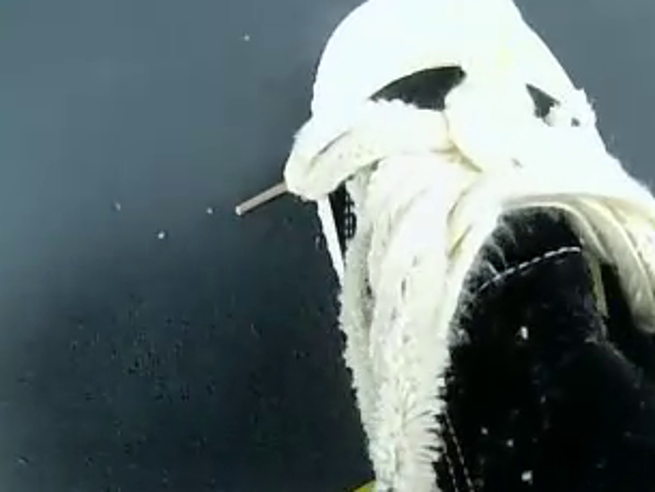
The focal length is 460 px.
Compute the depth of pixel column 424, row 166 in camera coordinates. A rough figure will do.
3 in

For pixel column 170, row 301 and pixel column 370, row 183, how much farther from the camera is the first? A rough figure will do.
3 in

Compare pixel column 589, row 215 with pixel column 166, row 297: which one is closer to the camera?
pixel column 589, row 215

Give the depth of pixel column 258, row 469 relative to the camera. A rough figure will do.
6 in

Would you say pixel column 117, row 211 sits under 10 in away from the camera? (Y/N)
Y

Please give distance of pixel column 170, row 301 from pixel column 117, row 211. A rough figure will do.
2 in

